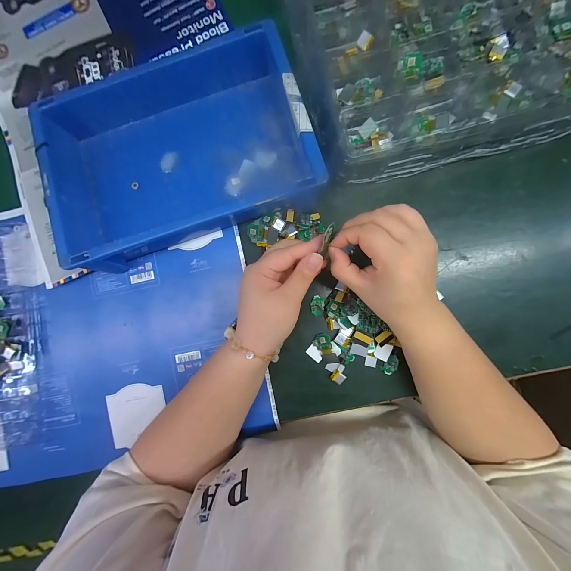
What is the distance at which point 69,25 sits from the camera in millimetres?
385

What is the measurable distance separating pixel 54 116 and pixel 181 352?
0.32 m

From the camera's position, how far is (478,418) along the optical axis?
24.2 cm

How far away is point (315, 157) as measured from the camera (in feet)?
0.88

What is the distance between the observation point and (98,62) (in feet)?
1.24

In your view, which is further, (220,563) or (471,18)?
(471,18)

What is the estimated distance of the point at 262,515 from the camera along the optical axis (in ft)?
0.59

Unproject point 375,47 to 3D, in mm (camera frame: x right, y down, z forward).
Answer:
(105, -277, 292)

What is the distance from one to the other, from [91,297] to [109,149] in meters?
0.21

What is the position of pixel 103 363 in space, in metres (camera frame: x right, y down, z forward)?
(-0.246, 0.105, 0.340)

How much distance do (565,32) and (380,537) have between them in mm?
531

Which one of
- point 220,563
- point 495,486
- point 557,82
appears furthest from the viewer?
point 557,82

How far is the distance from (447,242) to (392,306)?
0.16m

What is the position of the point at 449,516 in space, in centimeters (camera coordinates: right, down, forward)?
(11.8, 16.6, 18.1)

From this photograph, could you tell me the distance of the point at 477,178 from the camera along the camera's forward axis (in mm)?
325

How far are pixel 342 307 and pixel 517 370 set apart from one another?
23.0cm

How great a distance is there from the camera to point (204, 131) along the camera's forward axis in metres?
0.34

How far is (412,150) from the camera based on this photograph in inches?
11.29

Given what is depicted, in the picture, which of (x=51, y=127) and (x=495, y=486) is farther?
(x=51, y=127)

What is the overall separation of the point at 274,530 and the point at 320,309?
0.685ft

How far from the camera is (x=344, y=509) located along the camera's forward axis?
19.8 centimetres

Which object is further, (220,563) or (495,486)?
(495,486)

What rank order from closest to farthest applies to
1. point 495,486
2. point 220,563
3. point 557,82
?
point 220,563 → point 495,486 → point 557,82
